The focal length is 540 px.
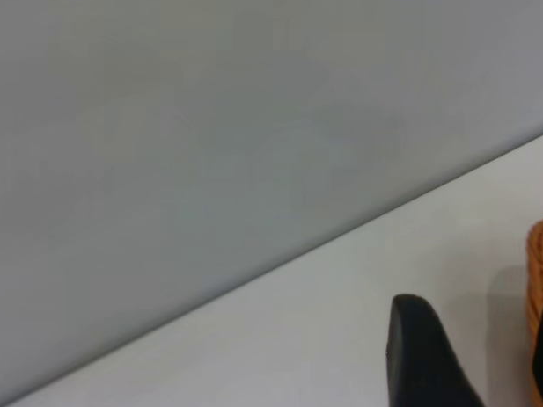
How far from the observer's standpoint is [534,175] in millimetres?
664

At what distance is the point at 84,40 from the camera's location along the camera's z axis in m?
0.338

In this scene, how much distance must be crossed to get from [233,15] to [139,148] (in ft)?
0.398

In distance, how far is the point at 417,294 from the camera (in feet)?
1.834

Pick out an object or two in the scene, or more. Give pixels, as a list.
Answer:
- basket (541,285)

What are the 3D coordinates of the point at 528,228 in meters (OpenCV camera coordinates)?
(0.289, 0.029, 0.608)

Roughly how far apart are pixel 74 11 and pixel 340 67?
21.7 centimetres

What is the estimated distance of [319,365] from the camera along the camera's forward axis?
0.514 meters

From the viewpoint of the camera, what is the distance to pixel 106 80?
363 mm

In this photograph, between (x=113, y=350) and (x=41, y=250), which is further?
(x=113, y=350)

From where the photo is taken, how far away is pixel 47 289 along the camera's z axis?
467 millimetres

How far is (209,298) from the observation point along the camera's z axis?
0.590 m

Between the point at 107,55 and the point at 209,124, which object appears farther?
the point at 209,124

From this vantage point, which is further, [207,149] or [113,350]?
[113,350]

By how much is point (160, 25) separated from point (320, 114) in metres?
0.176

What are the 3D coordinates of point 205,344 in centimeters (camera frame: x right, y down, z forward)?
(-6.6, 14.1, 53.8)

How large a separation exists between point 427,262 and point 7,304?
411mm

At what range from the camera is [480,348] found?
514mm
